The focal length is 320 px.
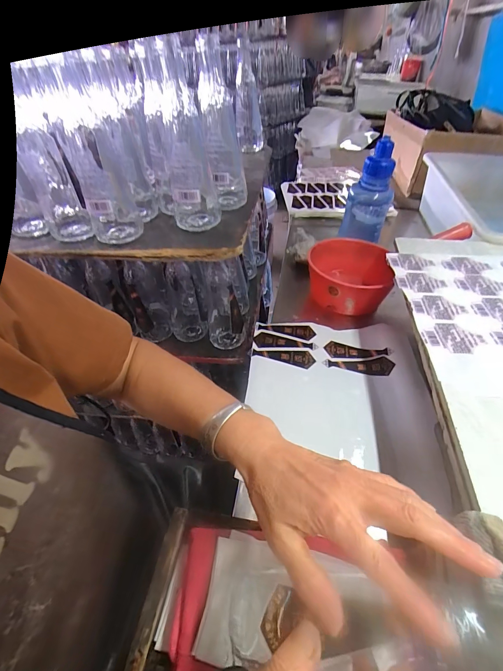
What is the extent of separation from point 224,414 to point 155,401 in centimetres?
8.5

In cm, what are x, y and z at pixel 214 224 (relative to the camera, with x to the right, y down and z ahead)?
(-5.4, -16.2, 46.8)

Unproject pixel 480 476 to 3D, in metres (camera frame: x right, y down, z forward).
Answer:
(0.195, 0.120, 0.271)

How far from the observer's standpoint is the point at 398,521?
0.673ft

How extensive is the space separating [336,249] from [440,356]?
35.0cm

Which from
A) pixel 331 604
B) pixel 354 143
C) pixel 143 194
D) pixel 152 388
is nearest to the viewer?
pixel 331 604

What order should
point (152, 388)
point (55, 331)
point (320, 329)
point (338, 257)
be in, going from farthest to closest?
point (338, 257), point (320, 329), point (152, 388), point (55, 331)

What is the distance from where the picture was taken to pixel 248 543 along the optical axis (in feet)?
0.928

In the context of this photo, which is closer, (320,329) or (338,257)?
(320,329)

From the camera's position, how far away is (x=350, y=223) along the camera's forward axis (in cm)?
81.6

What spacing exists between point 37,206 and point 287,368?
0.442 meters

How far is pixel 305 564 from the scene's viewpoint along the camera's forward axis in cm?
20.4

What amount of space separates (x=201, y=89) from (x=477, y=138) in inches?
44.87

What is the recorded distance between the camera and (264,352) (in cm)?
52.5

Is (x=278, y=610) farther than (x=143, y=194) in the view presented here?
No

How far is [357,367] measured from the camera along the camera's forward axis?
0.512 metres

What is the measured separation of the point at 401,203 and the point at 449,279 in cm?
73.8

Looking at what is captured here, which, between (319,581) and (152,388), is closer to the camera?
(319,581)

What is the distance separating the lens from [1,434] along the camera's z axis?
0.195 metres

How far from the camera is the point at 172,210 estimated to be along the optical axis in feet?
1.652

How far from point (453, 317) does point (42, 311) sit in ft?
1.536

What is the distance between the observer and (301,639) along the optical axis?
0.183m

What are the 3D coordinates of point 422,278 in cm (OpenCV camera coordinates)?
(26.8, -9.0, 49.8)
